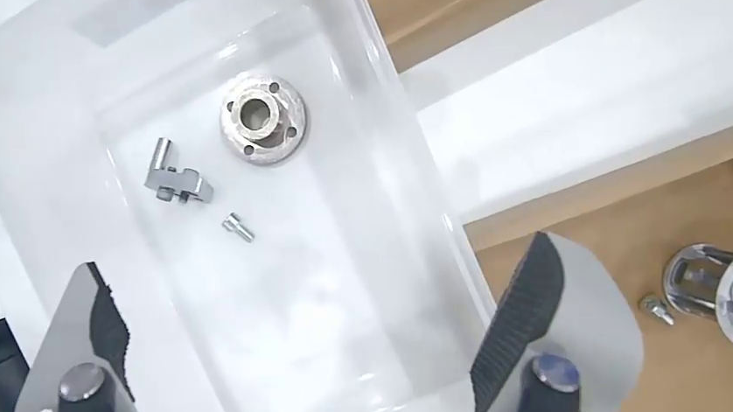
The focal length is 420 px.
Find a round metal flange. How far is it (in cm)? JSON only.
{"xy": [261, 109], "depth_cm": 26.5}
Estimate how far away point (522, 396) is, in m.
0.072
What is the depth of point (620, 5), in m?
0.253
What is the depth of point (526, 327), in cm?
8.7
